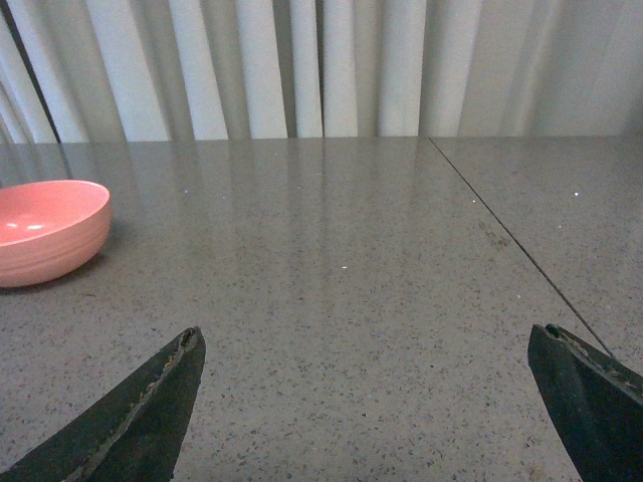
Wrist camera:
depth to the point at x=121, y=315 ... 0.291 metres.
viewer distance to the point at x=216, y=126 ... 0.709 metres.
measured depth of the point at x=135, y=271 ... 0.341 metres.
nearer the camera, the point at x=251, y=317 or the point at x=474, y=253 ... The point at x=251, y=317.
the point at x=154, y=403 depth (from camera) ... 0.075 metres.
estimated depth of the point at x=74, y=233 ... 0.301 metres.
